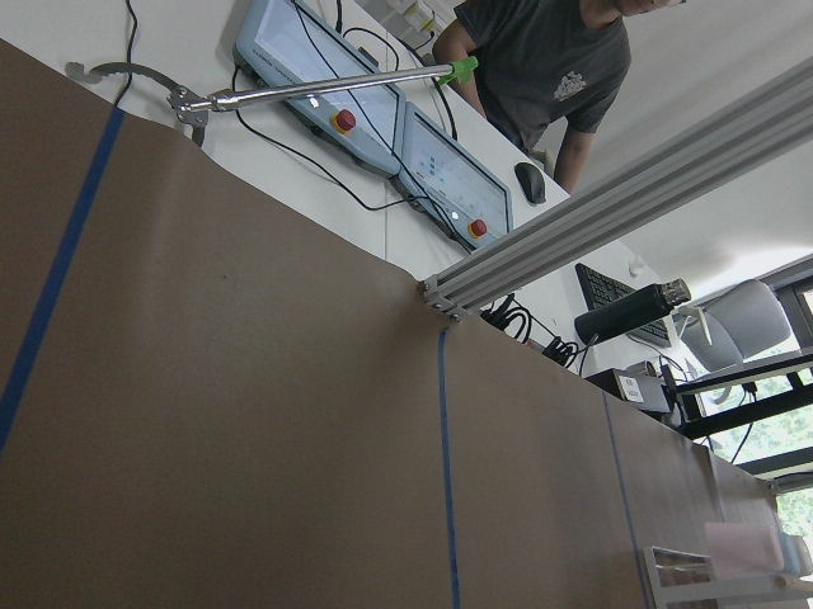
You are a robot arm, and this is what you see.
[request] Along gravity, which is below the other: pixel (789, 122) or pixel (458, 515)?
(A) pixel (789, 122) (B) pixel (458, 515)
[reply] B
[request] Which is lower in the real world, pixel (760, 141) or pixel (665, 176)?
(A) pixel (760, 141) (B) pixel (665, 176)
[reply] B
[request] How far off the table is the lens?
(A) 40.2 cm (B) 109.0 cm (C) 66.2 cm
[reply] A
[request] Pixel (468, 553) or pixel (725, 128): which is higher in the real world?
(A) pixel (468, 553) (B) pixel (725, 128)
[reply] B
